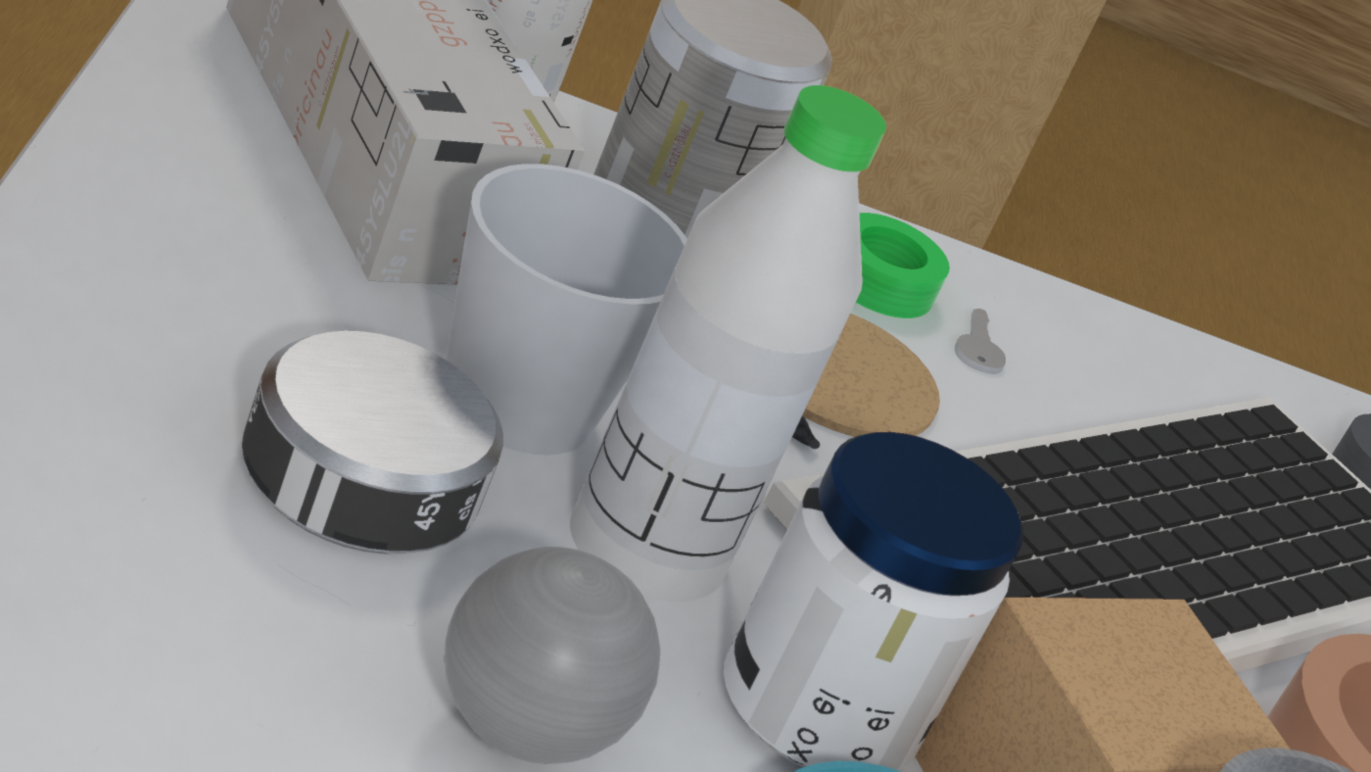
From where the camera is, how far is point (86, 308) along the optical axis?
0.88m

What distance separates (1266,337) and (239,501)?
2.44m

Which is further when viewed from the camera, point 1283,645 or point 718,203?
point 1283,645

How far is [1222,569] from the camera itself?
0.97 meters

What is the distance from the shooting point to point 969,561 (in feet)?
2.51

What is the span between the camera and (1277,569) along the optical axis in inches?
38.86

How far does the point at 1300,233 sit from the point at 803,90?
273.1 cm

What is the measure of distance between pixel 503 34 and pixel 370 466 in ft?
0.88

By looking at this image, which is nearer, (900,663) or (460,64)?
(900,663)

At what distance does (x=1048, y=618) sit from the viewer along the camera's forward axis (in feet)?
2.62

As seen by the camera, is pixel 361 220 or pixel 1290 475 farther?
pixel 1290 475

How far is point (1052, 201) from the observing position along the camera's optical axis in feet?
10.50

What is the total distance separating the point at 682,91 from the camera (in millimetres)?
983

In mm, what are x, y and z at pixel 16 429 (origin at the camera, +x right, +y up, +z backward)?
(-220, -14, -812)

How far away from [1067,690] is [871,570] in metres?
0.07

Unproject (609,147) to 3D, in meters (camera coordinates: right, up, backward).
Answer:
(-0.031, 0.099, -1.024)

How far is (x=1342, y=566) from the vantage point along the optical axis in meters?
1.01
